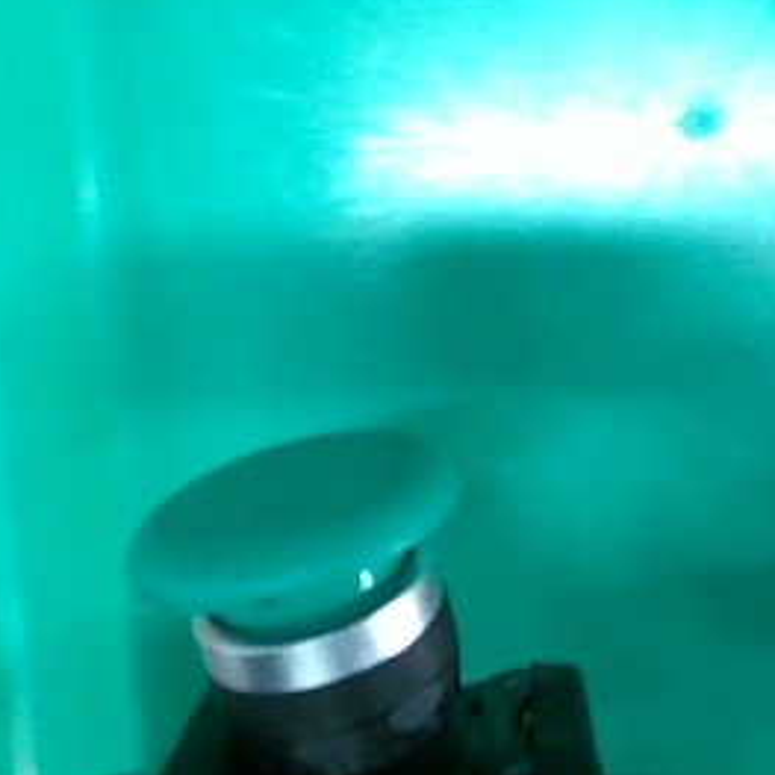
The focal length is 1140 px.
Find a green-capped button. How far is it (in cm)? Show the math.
Location: (284, 543)
Opposite edges: (140, 592), (456, 486)
Apparent span = √((456 - 140)² + (592 - 486)²) = 333 px
Real span ≈ 4.2 cm
Depth = focal length · real span / apparent span = 1140 · 4.2 / 333 = 14.4 cm
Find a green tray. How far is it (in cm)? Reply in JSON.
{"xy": [487, 33], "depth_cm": 19.1}
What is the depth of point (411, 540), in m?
0.136
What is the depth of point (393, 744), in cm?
12.9
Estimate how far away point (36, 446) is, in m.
0.193
